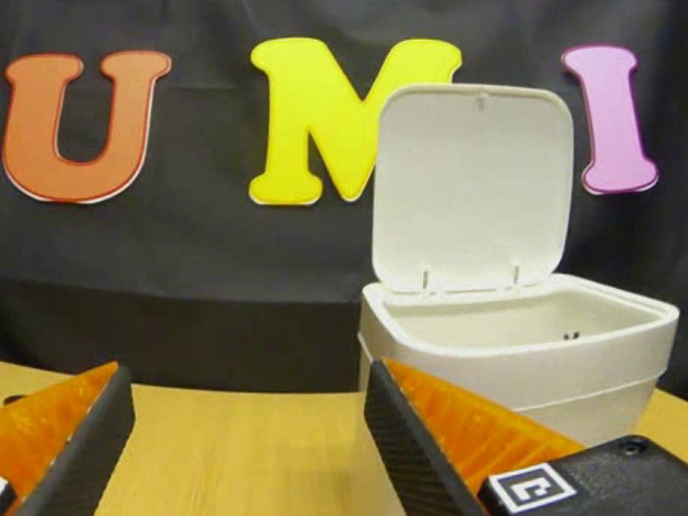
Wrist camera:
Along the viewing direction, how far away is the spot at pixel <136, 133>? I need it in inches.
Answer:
27.0
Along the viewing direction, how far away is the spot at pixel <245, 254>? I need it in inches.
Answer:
27.7
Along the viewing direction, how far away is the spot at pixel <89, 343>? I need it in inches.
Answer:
27.5
